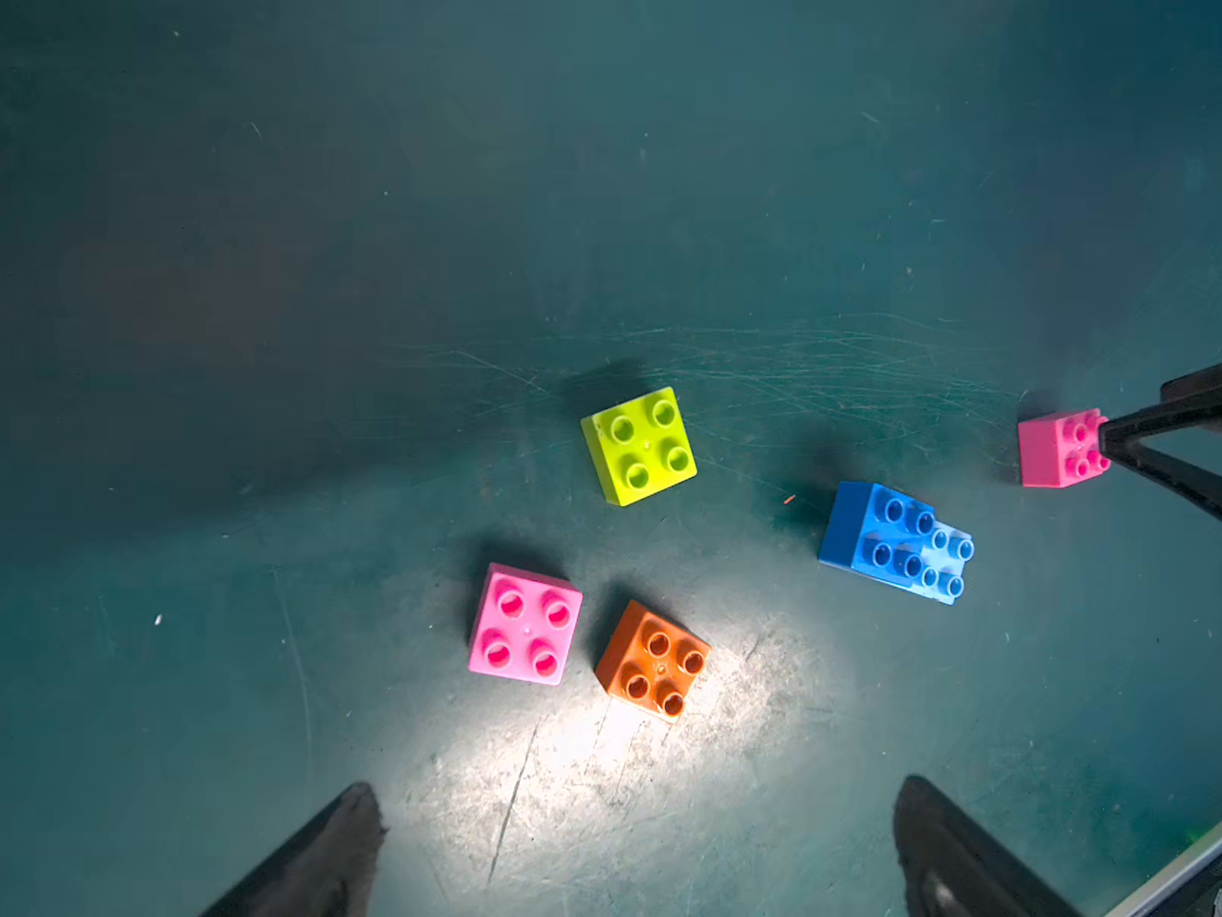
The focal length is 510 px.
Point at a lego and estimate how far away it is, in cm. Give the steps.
Position in the image: (640, 445)
Opposite edges: (594, 465), (686, 432)
Size in pixels = √((686 - 594)² + (465 - 432)²) = 98 px
Real size ≈ 3.5 cm
Depth = focal length × real size / size in pixels = 510 × 3.5 / 98 = 18.2 cm
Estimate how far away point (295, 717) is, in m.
0.167
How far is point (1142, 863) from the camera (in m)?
0.325
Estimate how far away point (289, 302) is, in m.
0.158
